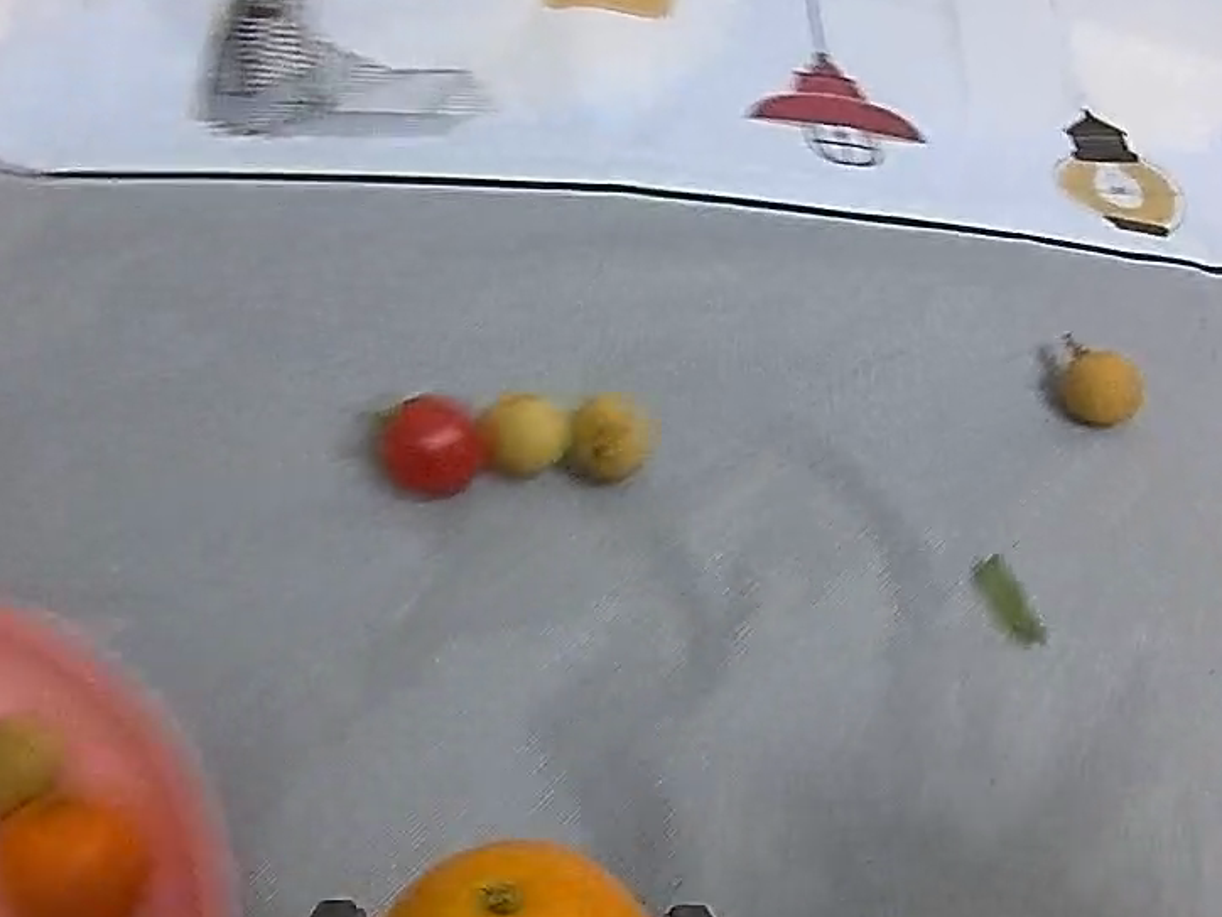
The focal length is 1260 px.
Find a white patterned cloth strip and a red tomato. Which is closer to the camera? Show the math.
White patterned cloth strip: pixel (724, 9), depth ≈ 53.0 cm
Red tomato: pixel (432, 443), depth ≈ 37.4 cm
Comparison: 37.4 < 53.0
Answer: red tomato
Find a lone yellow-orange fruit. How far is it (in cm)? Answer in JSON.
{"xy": [1096, 384], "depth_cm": 41.9}
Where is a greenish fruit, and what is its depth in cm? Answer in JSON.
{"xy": [10, 764], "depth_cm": 29.4}
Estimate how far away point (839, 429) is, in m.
0.412
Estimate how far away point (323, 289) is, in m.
0.427
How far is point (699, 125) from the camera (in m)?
0.496
